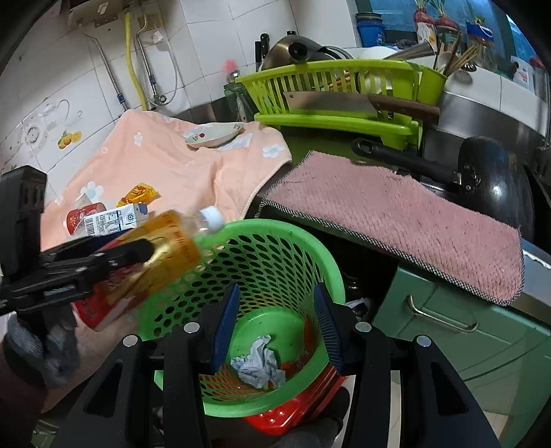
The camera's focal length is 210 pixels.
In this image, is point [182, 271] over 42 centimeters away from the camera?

No

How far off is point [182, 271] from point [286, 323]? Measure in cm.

Approximately 32.5 centimeters.

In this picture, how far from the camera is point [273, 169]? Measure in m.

Looks like 0.332 meters.

